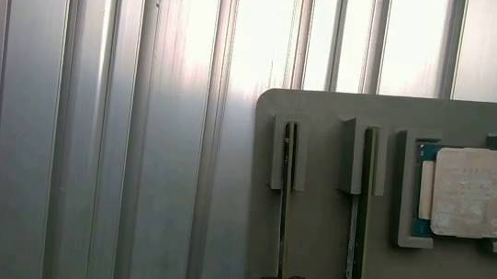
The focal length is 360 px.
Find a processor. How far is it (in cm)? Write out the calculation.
Pixel: (471, 192)
Opposite edges: (466, 238), (471, 148)
Size in the image = sqrt((471 - 466)^2 + (238 - 148)^2) = 90 px
Physical size: about 4.4 cm
Distance from the camera = focal length * physical size / size in the image = 360 * 4.4 / 90 = 17.6 cm
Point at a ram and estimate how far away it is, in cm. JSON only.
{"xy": [285, 204], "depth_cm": 16.7}
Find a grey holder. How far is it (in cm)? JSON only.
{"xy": [319, 223], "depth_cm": 18.8}
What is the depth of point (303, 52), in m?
0.191
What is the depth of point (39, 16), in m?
0.191
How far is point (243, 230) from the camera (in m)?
0.194
